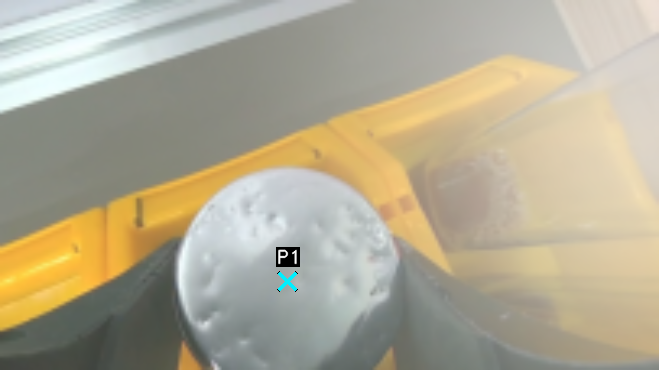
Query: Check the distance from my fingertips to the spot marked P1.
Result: approximately 1.5 inches
